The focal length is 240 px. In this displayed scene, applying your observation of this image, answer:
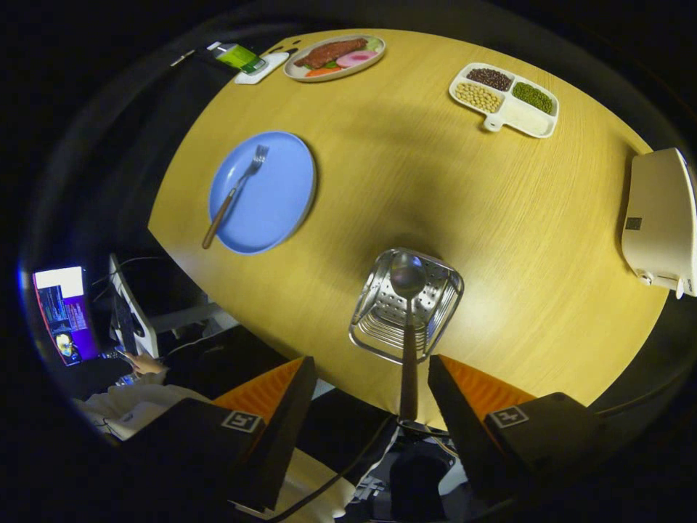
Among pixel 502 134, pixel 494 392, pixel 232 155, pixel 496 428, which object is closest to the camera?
pixel 496 428

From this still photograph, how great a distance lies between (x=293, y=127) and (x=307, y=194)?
0.151 meters

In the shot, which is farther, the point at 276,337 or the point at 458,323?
the point at 276,337

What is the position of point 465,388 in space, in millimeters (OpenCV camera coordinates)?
(55, 71, 90)

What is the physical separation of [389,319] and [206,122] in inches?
24.90

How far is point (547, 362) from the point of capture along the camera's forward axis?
0.655ft

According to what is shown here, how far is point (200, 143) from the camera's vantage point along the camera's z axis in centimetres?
40.1

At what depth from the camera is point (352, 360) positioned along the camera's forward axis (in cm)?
29.8

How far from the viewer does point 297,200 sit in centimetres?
30.8

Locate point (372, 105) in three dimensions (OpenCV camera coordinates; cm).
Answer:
(2.6, -26.3, 27.6)

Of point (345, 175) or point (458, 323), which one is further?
point (345, 175)

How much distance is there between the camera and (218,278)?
380mm

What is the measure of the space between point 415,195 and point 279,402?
0.868 ft

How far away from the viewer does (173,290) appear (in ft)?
3.589

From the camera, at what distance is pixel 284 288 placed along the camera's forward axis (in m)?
0.329

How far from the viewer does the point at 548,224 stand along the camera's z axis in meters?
0.204

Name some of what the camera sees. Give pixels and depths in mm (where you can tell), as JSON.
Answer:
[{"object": "wire cutlery holder", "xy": [381, 327]}, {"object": "blue plate", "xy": [272, 207], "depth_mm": 324}, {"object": "fork", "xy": [217, 222], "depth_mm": 319}, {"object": "white appliance", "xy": [665, 221]}, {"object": "round wooden table", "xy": [497, 219], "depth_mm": 230}, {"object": "spoon", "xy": [408, 279]}]

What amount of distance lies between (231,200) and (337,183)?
0.186 meters
